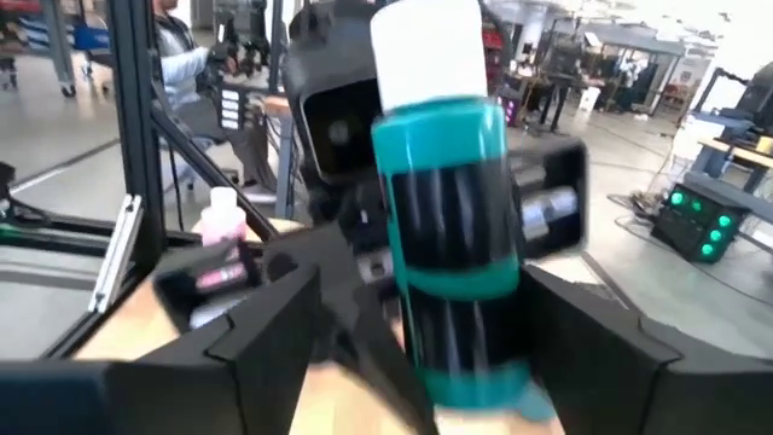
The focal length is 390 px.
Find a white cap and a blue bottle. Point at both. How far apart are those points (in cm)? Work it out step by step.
White cap: pixel (425, 30), depth ≈ 8.7 cm
Blue bottle: pixel (439, 133), depth ≈ 8.6 cm
Offset across the image ≈ 2.4 cm
Depth offset = 8.7 - 8.6 = 0.1 cm
Straight-line distance = √(offset across the image² + depth offset²) = √(2.4² + 0.1²) = 2.4 cm
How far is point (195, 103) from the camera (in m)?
2.058
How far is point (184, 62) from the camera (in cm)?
188.5
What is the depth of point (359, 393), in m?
0.432
